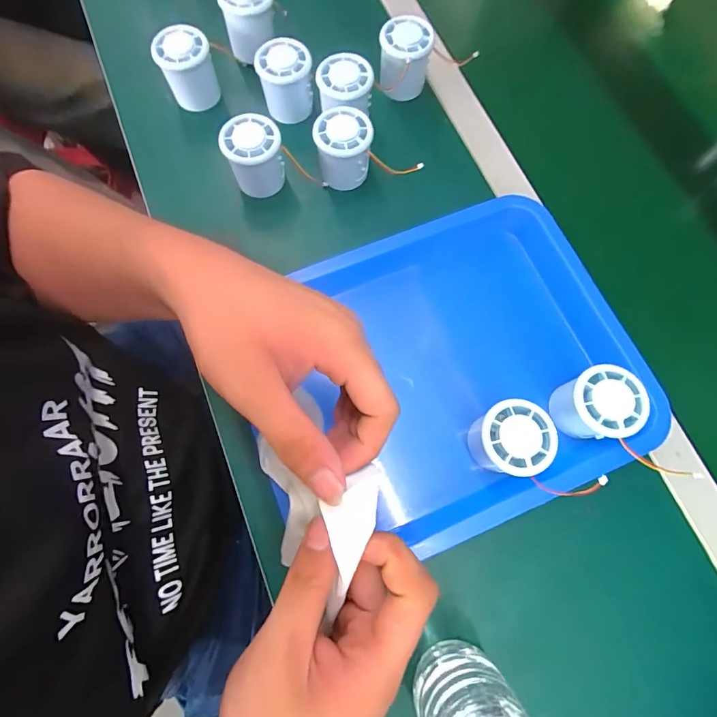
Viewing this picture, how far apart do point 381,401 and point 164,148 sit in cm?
54.6

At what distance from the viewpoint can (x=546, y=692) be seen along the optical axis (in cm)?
29.2

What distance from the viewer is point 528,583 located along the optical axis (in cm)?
32.5

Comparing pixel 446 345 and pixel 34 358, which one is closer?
pixel 34 358

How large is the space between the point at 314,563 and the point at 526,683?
0.22 m

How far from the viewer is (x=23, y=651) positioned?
0.612ft

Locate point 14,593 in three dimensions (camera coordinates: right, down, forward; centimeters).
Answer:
(-16.2, 11.1, 18.9)

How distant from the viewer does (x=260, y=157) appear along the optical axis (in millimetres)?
377

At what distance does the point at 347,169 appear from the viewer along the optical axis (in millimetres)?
405

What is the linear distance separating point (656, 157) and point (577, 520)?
1067 mm

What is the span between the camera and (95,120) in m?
0.80

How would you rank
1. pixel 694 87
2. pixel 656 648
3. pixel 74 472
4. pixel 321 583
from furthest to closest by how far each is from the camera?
1. pixel 694 87
2. pixel 656 648
3. pixel 74 472
4. pixel 321 583

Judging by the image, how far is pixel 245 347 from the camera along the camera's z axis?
0.20 metres

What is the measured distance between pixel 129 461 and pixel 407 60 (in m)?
0.47

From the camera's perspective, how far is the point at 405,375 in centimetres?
37.9

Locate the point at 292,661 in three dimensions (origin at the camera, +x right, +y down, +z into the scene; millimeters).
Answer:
(-30, 136, 180)

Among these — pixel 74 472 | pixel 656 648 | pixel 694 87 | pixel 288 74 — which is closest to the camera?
pixel 74 472

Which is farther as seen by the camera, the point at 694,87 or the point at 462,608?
the point at 694,87

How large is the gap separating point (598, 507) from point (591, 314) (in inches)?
7.25

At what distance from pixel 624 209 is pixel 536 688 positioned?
111.3 cm

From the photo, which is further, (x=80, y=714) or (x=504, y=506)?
(x=504, y=506)

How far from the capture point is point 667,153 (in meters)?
0.97

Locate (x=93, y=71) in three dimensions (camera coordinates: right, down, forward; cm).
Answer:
(-49.9, -53.8, 75.3)
